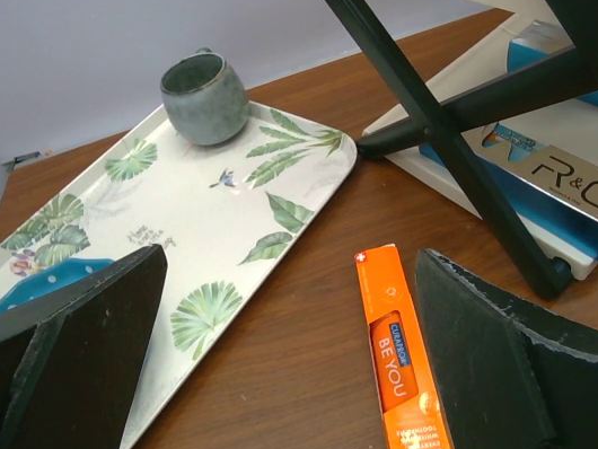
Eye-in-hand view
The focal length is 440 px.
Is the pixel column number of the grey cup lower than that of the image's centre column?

yes

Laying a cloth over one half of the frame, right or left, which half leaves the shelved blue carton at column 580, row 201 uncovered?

left

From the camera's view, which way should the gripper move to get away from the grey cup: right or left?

right

